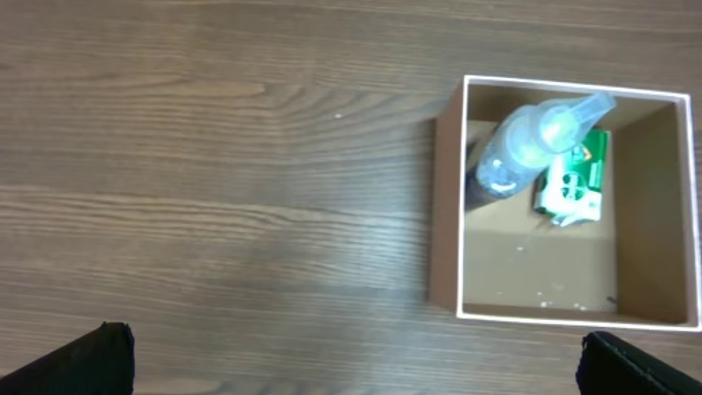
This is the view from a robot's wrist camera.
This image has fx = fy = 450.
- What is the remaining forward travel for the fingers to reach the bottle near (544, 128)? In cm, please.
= 20.8
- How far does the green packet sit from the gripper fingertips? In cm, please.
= 38.0
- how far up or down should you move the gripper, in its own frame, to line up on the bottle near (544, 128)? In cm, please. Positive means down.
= 2.2
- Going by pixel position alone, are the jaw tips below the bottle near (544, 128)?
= yes
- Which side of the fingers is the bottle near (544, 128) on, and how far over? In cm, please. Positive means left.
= -11.8
